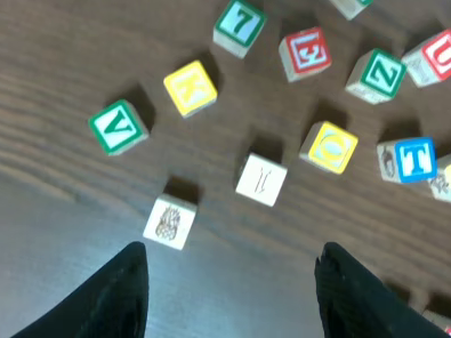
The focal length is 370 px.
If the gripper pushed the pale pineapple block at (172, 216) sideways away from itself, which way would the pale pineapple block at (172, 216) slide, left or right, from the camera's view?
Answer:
Left
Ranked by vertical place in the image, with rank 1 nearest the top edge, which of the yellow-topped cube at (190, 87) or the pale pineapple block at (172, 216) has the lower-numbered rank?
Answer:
The yellow-topped cube
